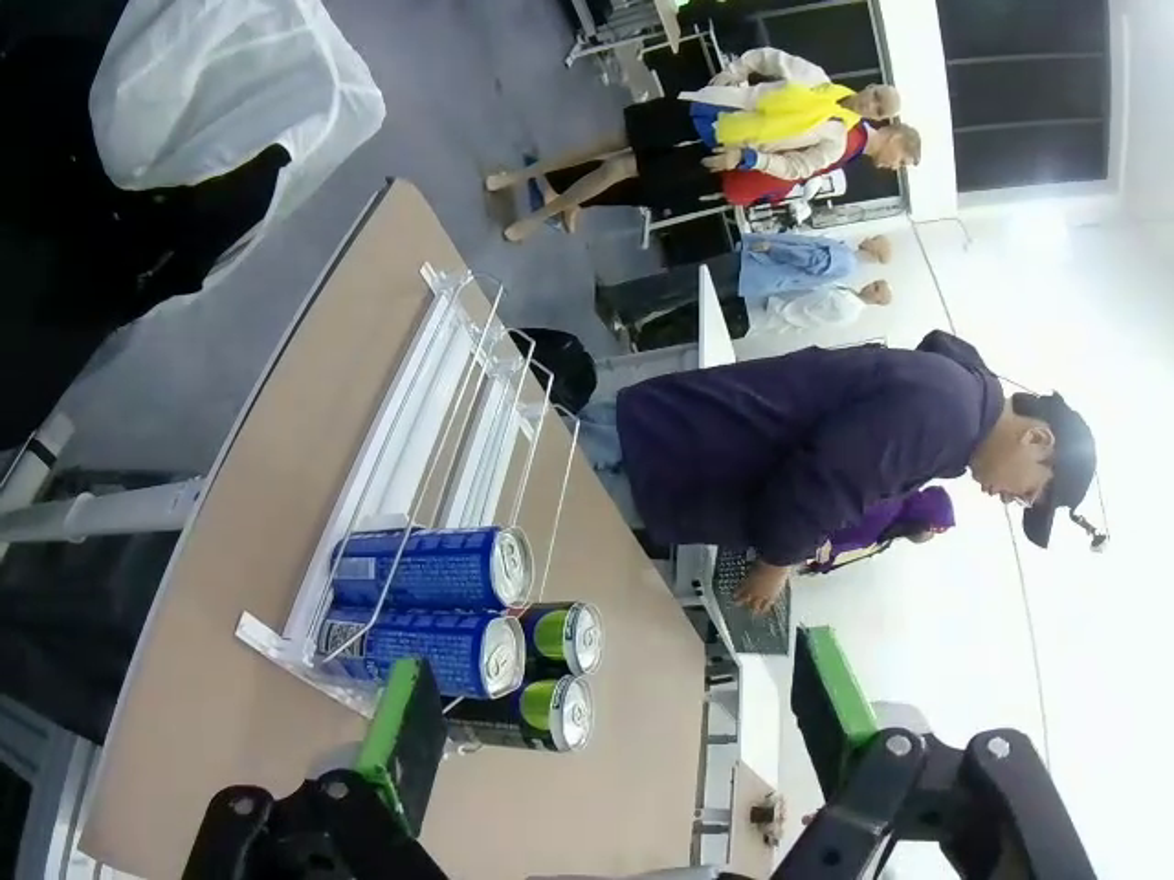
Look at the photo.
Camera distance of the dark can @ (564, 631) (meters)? Roughly 0.461 meters from the viewpoint.
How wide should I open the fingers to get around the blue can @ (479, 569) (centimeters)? The blue can @ (479, 569): about 4.9 centimeters.
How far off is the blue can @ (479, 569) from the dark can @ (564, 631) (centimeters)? Around 10.9 centimeters, point to point.
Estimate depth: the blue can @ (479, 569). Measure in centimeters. Its depth is about 38.0 centimeters.
